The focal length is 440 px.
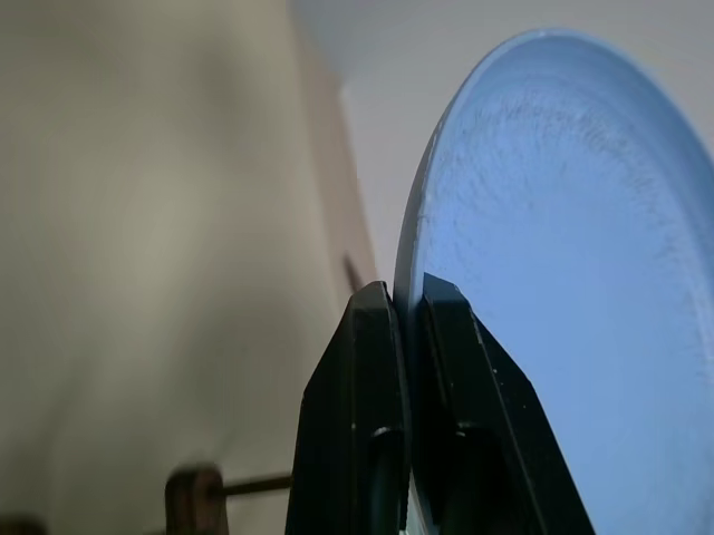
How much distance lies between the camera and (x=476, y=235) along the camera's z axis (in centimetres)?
12.9

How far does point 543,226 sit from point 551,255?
0.034 ft

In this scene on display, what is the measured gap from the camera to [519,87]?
136 mm

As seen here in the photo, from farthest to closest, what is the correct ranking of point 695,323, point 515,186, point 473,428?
1. point 695,323
2. point 515,186
3. point 473,428

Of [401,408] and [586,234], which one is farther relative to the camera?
[586,234]

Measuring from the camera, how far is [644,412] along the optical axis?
15.9 centimetres

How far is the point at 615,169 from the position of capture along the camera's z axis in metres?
0.17

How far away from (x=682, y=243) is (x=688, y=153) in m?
0.04

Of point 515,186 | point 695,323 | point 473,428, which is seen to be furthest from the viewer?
point 695,323

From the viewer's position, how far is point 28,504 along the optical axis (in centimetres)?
16.8

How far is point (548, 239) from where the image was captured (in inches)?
5.85

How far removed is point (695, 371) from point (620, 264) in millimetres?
57

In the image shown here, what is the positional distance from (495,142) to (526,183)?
19 millimetres

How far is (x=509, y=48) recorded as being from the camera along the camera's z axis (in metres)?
0.12

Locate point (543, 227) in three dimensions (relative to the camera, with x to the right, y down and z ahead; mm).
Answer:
(65, -13, 148)

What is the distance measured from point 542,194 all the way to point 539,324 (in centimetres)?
4.4

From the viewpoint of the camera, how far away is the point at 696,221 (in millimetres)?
184

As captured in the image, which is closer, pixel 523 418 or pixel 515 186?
pixel 523 418

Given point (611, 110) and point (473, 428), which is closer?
point (473, 428)

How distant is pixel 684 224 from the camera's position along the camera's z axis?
0.18 m

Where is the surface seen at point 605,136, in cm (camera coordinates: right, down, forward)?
(9.5, -4.9, 16.4)

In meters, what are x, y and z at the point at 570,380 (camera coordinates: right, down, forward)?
(0.071, 0.037, 0.142)
